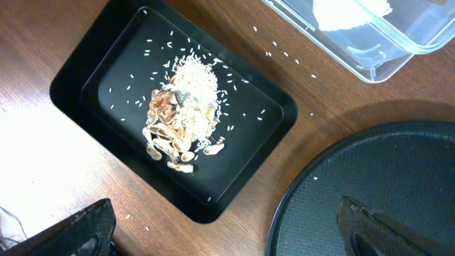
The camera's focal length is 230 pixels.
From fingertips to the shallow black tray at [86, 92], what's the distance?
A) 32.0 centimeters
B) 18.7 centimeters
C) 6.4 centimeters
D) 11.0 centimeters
A
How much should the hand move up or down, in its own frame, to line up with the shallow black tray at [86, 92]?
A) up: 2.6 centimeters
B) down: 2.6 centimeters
B
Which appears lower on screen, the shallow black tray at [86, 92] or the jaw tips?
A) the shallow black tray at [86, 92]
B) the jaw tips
B
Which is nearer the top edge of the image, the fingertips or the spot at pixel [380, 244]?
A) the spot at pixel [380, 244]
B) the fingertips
B
